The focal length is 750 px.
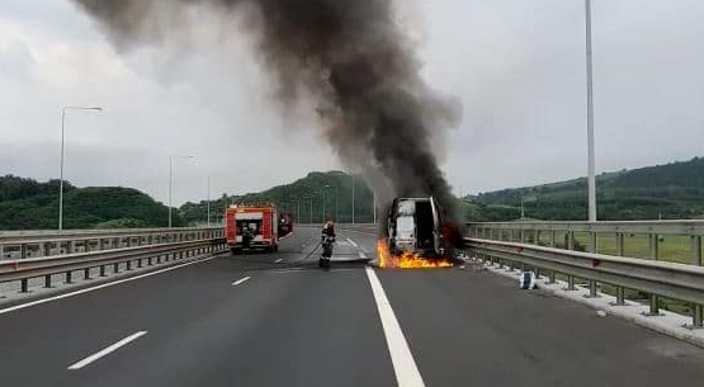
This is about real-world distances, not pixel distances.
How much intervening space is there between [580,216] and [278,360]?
37937mm

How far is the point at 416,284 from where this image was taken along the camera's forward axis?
16.9 meters

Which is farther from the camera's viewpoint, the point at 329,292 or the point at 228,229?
the point at 228,229

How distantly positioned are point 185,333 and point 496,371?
4356 mm

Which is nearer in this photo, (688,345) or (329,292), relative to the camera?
(688,345)

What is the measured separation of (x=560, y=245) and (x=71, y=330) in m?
10.3

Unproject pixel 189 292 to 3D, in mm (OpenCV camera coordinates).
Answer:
(-3299, 2010, 15358)

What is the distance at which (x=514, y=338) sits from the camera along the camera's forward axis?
917 centimetres

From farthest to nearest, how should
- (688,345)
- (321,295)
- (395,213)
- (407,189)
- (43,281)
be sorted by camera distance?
(407,189) > (395,213) > (43,281) > (321,295) > (688,345)

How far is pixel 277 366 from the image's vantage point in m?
7.52

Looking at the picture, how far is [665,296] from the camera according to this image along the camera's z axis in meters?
9.05

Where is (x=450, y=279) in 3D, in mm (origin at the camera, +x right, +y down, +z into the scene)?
(2388, 2082, 18205)

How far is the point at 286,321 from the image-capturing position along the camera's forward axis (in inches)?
428

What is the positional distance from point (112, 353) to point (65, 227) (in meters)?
56.6

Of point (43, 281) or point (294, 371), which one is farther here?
point (43, 281)

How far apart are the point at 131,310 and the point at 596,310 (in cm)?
741

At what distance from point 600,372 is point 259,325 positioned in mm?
4998

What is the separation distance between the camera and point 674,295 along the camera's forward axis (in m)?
8.83

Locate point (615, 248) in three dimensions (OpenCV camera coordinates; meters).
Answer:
(4.27, 0.88, 12.18)

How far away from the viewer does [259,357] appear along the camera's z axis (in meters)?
8.03

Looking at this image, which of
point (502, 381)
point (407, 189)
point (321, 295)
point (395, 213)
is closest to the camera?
point (502, 381)

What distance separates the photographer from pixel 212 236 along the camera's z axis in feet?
131

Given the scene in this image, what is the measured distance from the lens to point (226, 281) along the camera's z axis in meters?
18.5
